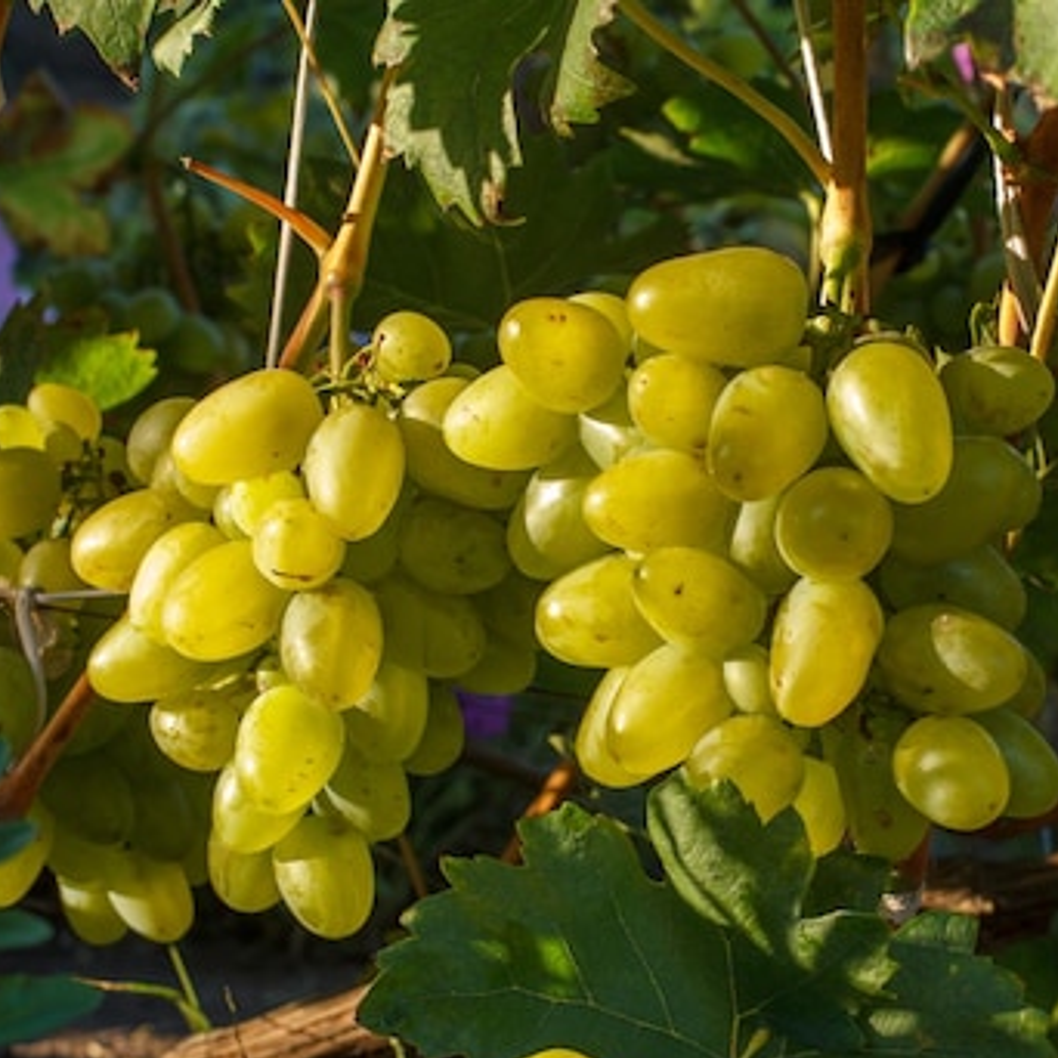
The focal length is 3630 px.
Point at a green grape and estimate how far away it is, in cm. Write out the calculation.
Position in the image: (722, 307)
Opposite edges: (626, 304), (805, 307)
Span in the image = √((805 − 626)² + (307 − 304)²) = 179 px
Actual span ≈ 2.9 cm
Distance from the camera = focal length × actual span / span in the image = 3630 × 2.9 / 179 = 58.8 cm
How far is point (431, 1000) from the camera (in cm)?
59.7
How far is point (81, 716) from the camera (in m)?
0.657
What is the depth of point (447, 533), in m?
0.621
